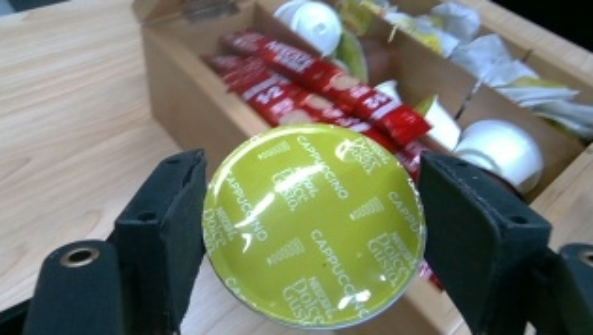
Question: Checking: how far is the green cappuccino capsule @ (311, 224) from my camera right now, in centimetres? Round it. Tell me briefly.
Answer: From the viewpoint of this photo, the green cappuccino capsule @ (311, 224) is 9cm away.

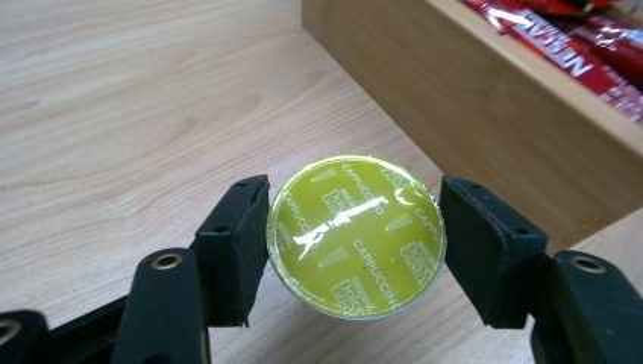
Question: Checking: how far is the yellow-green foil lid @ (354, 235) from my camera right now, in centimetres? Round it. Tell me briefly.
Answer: From the viewpoint of this photo, the yellow-green foil lid @ (354, 235) is 8cm away.

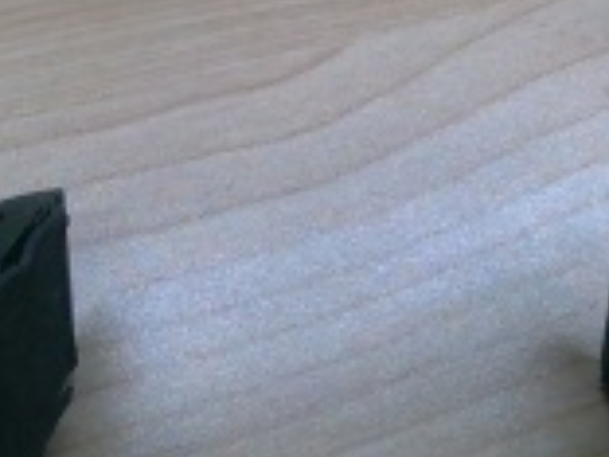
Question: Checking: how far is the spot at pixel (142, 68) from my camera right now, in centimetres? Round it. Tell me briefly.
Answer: From the viewpoint of this photo, the spot at pixel (142, 68) is 13cm away.

